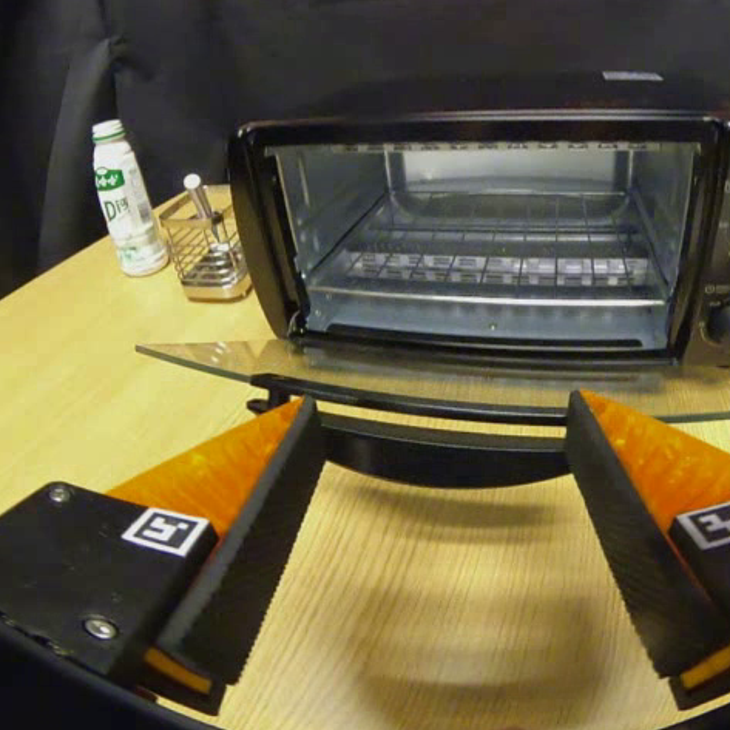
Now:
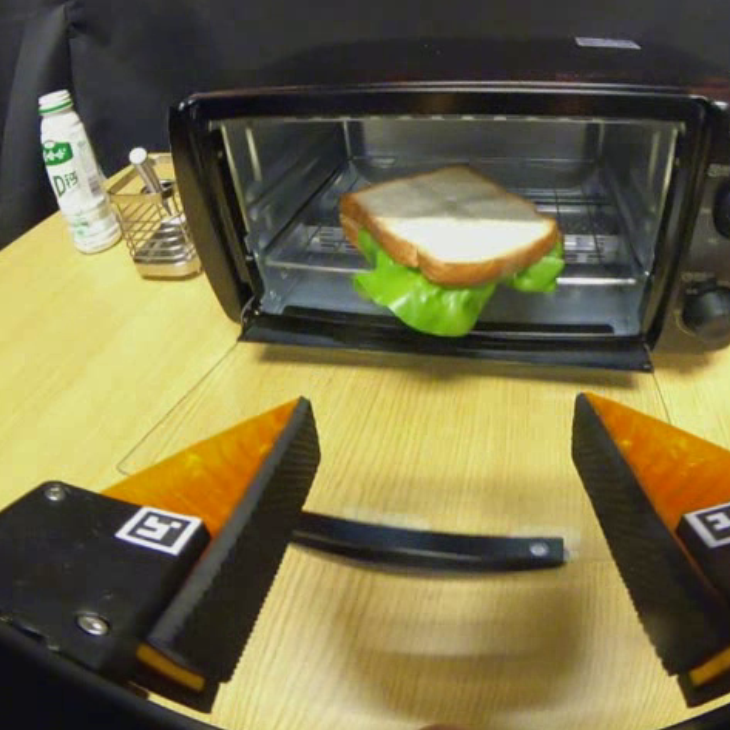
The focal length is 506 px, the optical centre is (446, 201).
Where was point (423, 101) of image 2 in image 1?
[460, 129]
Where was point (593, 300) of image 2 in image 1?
[624, 320]
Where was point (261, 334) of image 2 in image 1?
[305, 350]
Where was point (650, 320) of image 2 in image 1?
[676, 333]
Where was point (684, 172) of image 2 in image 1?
[702, 189]
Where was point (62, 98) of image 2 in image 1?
[115, 127]
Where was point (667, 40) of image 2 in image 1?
[690, 72]
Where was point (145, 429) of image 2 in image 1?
[188, 437]
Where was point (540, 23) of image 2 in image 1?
[570, 60]
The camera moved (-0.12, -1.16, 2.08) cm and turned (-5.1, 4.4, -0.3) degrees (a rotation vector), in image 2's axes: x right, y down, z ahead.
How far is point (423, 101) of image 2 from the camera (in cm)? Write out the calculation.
Match in image 1: (460, 129)
Lens distortion: too large to triangulate
Depth by eye ≈ 22.1 cm
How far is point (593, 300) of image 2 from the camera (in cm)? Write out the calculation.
Match in image 1: (624, 320)
Lens distortion: too large to triangulate
Depth by eye ≈ 29.8 cm
